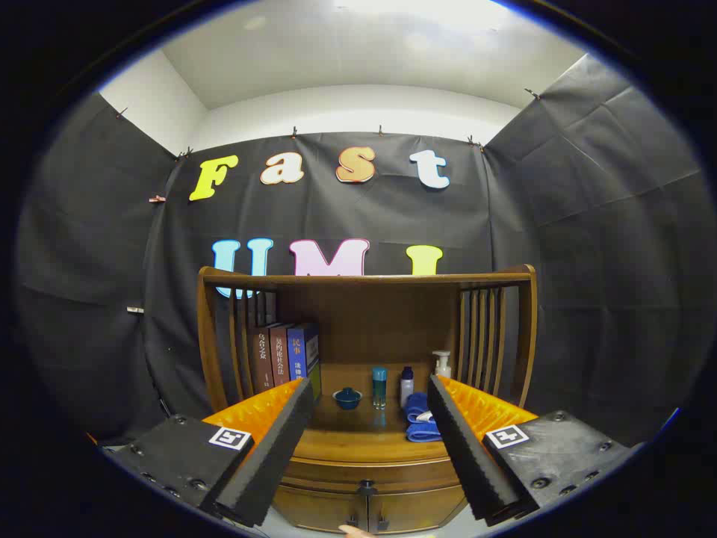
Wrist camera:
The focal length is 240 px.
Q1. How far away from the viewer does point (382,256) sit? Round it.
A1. ~112 cm

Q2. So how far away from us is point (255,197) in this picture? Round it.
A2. ~116 cm

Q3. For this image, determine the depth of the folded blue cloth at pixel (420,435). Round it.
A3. ~36 cm

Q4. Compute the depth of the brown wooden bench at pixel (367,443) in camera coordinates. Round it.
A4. ~37 cm

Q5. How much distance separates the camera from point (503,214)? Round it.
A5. ~119 cm

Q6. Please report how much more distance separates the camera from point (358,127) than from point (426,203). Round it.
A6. ~19 cm

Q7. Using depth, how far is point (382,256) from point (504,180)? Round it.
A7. ~98 cm

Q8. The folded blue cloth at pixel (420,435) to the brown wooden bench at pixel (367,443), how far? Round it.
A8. ~11 cm

